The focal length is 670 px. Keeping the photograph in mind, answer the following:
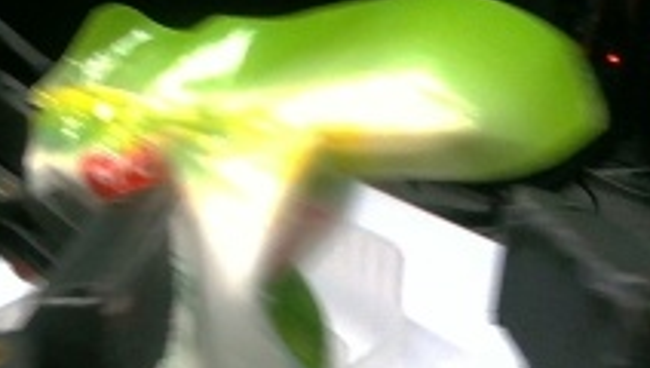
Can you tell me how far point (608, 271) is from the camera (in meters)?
0.076

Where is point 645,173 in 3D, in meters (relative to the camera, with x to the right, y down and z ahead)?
(0.962, -0.030, 2.092)

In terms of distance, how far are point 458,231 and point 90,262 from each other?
55.5 cm

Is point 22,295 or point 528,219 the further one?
point 22,295

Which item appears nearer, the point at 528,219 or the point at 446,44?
the point at 528,219

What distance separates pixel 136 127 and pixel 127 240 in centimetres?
6.9

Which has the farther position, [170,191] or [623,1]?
[623,1]

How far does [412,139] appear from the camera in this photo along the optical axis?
0.109 m

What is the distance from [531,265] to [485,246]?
0.514 m

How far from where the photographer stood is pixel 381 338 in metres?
0.407

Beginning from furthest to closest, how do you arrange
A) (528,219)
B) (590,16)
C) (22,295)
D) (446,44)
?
(590,16) > (22,295) > (446,44) > (528,219)

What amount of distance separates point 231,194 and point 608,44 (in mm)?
2134

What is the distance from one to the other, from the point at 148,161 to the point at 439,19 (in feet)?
0.212

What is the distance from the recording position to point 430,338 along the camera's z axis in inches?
18.94

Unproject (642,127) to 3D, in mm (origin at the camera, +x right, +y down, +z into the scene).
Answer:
(979, -174, 2155)

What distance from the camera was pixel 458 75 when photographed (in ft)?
0.365

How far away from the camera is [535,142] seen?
11.0 centimetres

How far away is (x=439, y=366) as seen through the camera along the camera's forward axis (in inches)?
17.95

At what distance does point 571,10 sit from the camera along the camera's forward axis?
1.768m

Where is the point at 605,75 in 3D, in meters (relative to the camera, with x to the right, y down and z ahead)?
(0.824, -0.320, 2.051)

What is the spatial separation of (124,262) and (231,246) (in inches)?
1.52

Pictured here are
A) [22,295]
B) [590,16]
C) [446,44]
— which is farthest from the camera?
[590,16]

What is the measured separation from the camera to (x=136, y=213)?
9.8 centimetres
